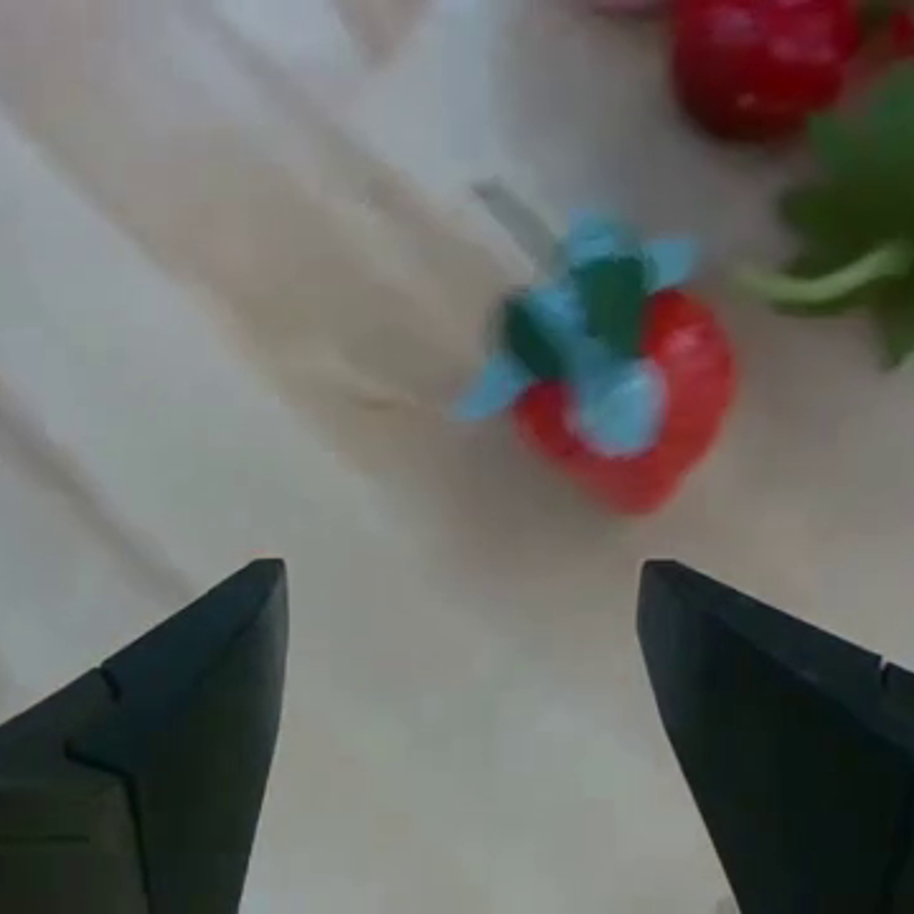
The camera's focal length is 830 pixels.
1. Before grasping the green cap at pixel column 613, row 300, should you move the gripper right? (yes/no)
yes
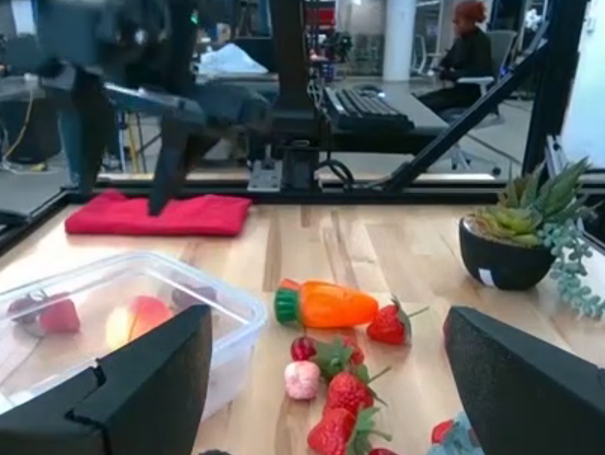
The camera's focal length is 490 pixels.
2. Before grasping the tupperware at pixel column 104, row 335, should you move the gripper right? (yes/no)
no
